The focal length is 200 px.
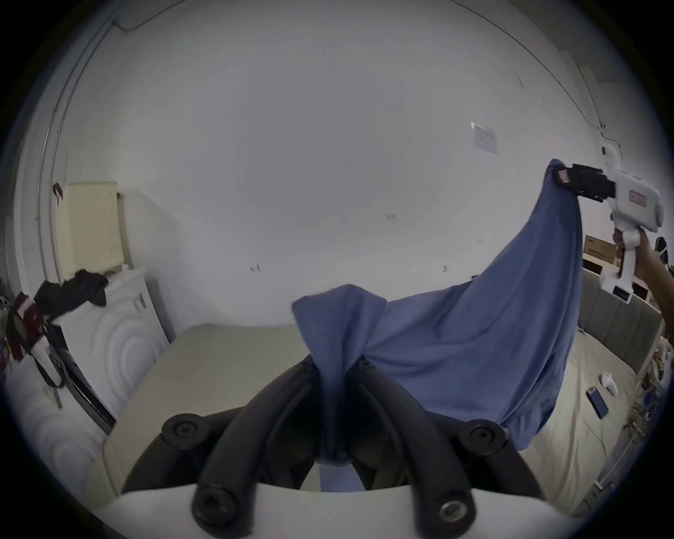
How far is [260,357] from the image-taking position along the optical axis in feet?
2.18

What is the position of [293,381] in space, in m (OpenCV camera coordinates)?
(-0.020, 0.050, 0.079)

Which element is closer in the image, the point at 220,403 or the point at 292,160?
the point at 220,403

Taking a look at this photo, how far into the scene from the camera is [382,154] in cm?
78.8

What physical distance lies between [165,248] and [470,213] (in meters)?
1.65

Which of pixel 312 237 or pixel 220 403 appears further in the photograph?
pixel 312 237

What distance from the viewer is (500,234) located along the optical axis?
0.99 meters

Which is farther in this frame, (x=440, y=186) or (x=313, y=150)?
(x=440, y=186)

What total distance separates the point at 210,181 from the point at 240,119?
0.32m

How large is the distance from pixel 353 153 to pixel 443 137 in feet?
1.68

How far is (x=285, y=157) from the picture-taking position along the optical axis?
29.27 inches

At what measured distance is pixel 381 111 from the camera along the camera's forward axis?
0.72 meters

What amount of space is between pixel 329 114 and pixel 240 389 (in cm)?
111.3

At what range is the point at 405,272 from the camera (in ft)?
3.16

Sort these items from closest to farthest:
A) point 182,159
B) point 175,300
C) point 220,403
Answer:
point 220,403, point 182,159, point 175,300

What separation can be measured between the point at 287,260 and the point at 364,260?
1.145ft

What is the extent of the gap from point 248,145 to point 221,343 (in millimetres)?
863

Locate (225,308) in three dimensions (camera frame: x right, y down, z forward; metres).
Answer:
(-0.568, 0.195, 0.894)

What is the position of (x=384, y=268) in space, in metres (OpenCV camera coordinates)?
(0.224, -0.007, 0.942)

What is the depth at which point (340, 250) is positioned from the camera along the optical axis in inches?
35.00

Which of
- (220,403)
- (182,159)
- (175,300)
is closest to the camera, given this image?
(220,403)

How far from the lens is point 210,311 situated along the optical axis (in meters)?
0.89

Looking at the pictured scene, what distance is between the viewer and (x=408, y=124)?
2.474 ft
